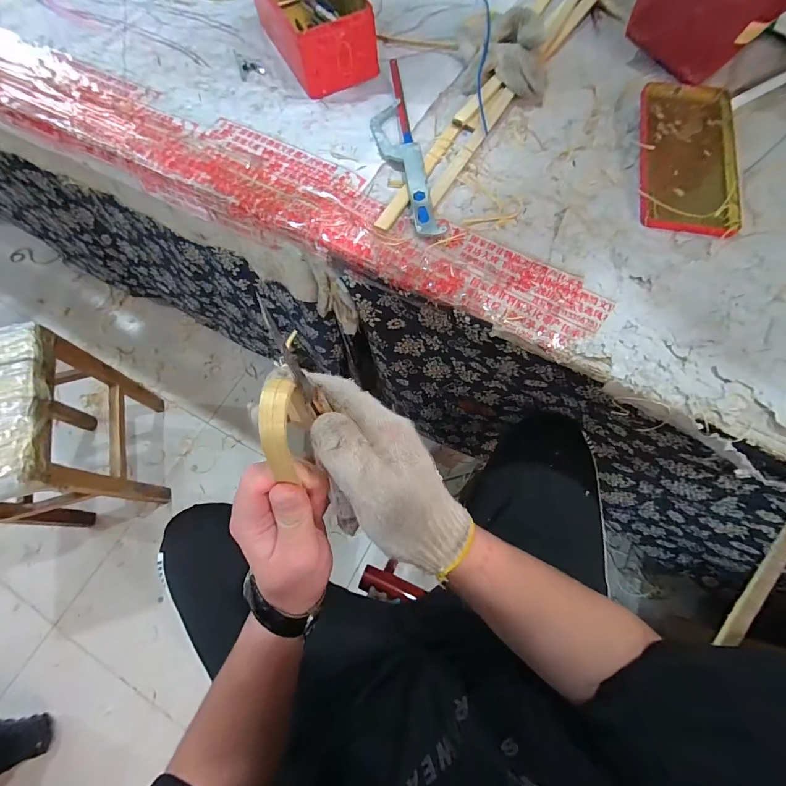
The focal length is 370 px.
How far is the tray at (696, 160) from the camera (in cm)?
47.7
